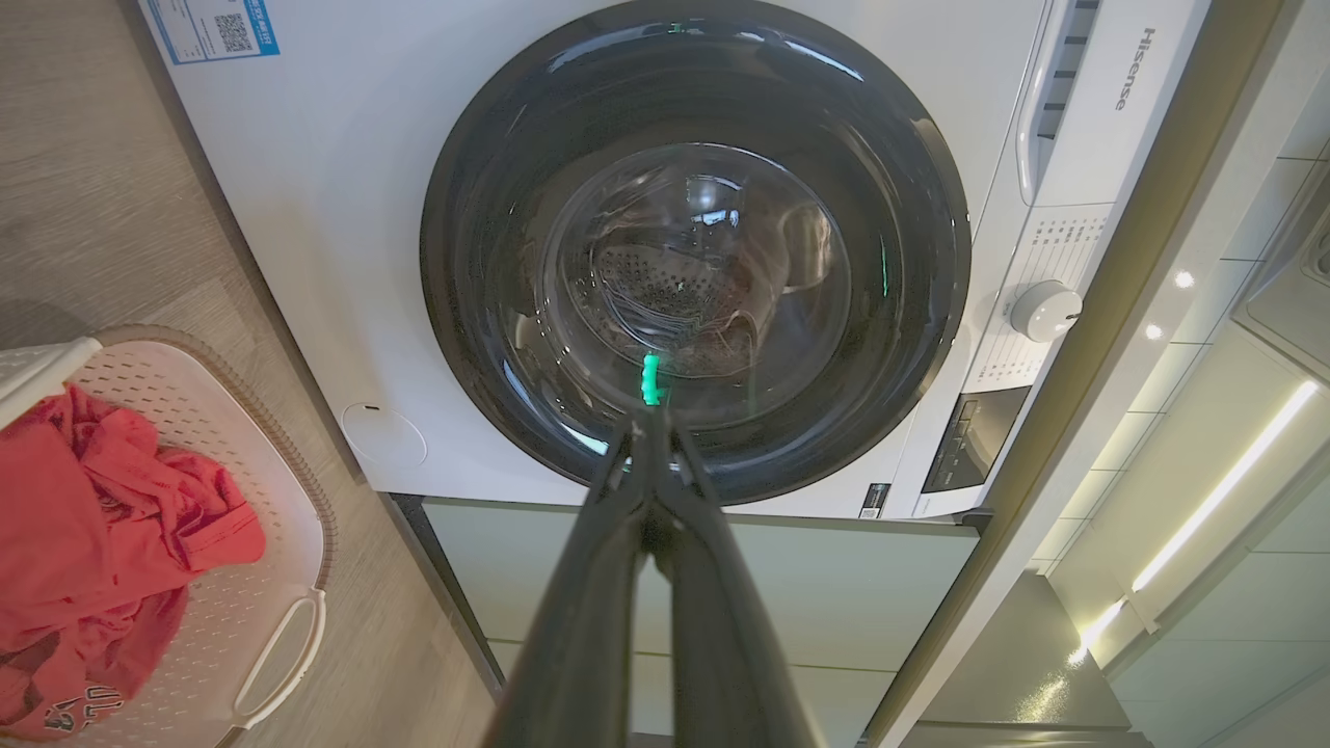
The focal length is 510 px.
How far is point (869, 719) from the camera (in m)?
0.95
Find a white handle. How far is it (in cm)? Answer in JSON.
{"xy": [242, 718], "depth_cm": 36.5}
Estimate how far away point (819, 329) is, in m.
0.48
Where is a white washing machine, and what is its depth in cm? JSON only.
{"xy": [773, 201], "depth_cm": 42.6}
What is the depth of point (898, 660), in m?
0.82
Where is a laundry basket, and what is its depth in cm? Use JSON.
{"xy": [140, 372], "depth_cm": 33.7}
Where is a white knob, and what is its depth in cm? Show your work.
Pixel: (1045, 310)
Endpoints: (1029, 337), (1063, 285)
Span in the image = sqrt((1063 - 1029)^2 + (337 - 285)^2) = 62 px
Actual span ≈ 4.9 cm
Distance from the camera = focal length * actual span / span in the image = 510 * 4.9 / 62 = 40.3 cm
